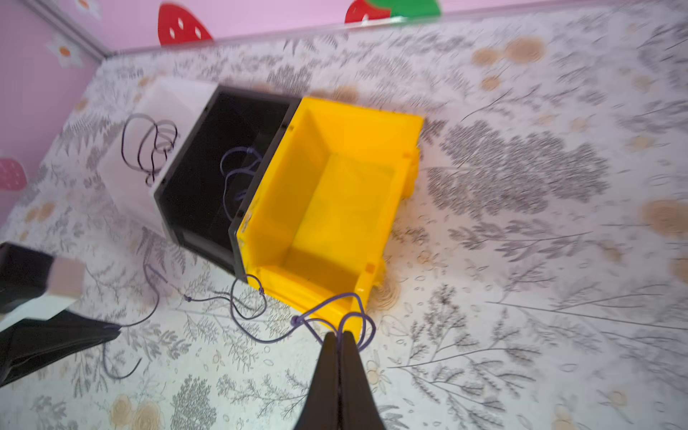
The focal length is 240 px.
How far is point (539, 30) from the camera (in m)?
0.282
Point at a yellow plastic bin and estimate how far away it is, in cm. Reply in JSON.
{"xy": [342, 169], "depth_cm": 29.1}
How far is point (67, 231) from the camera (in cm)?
40.3
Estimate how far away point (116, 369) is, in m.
0.291
